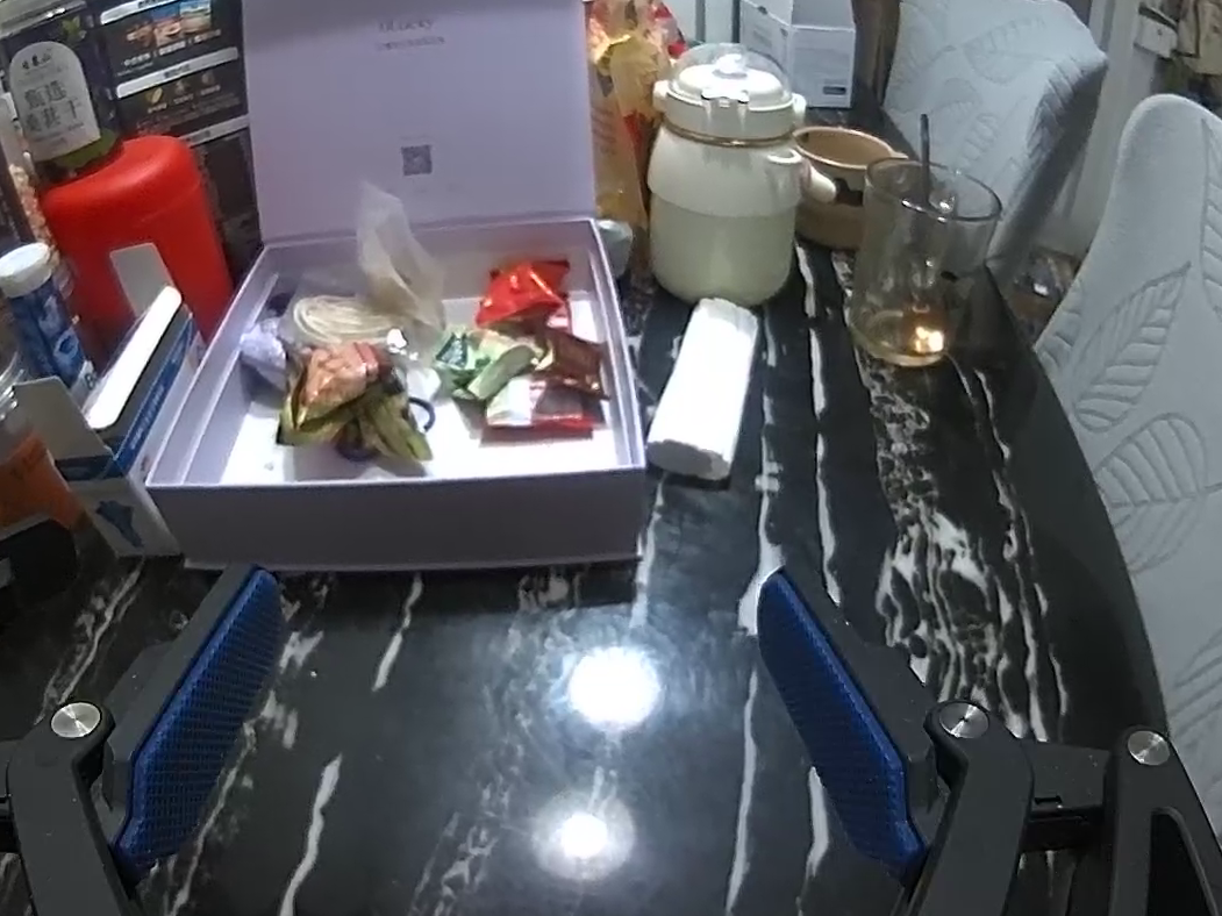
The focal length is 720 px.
the cream pot @ (722,185) observed depth:
39.3cm.
the white roll @ (705,388) observed depth:
36.9cm.
the open lilac gift box @ (408,510) observed depth:
29.2cm.
